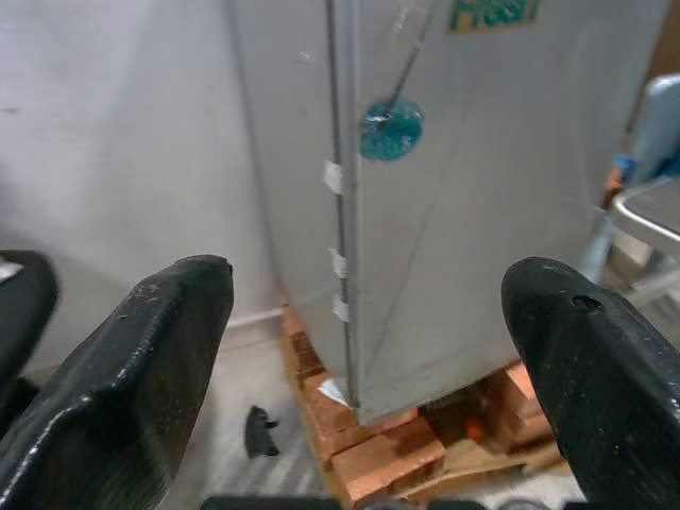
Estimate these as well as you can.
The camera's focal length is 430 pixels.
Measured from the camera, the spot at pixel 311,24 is 0.420 m away.
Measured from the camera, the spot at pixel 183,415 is 0.075 m away.
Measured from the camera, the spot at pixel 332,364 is 0.768 m away.
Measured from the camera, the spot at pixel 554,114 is 0.514 m away.
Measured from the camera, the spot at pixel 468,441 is 0.901 m away.
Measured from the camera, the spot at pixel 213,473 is 0.885 m away.
